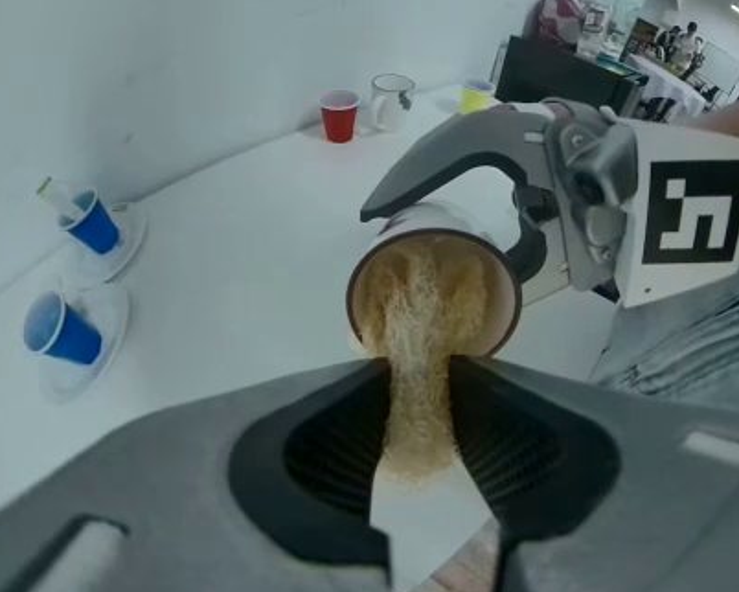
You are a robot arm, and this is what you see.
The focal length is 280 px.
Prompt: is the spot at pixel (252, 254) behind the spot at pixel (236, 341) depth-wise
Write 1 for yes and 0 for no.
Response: 1

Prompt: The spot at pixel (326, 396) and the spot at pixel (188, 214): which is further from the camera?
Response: The spot at pixel (188, 214)

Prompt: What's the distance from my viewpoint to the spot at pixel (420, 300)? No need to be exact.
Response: Approximately 4 inches

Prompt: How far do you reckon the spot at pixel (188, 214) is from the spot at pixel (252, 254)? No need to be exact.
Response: Approximately 6 inches

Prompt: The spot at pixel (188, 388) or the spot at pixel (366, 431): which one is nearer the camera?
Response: The spot at pixel (366, 431)

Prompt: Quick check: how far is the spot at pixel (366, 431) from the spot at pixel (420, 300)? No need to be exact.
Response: Approximately 2 inches

